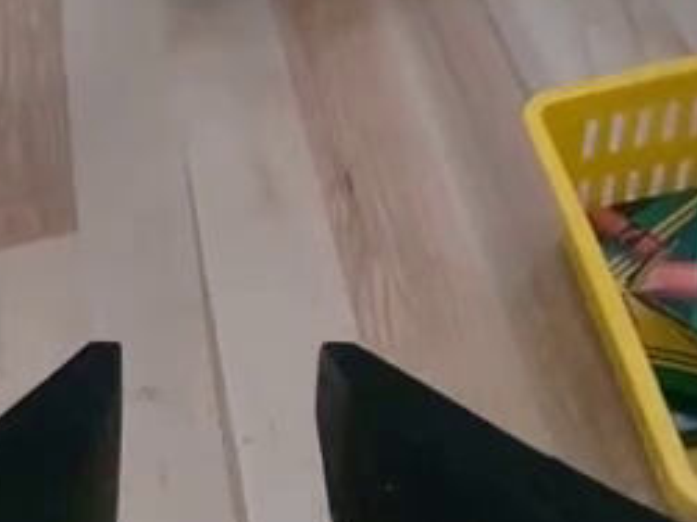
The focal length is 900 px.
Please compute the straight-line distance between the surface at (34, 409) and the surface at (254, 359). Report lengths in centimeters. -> I get 20.9 cm.
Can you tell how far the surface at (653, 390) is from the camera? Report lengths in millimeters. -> I'd say 217 mm.
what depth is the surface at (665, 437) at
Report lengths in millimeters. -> I'd say 213 mm.
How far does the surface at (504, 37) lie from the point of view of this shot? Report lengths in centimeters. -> It's about 34.6 cm away.
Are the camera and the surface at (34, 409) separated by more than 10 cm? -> no
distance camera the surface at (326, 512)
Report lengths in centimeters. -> Looks like 26.4 cm.
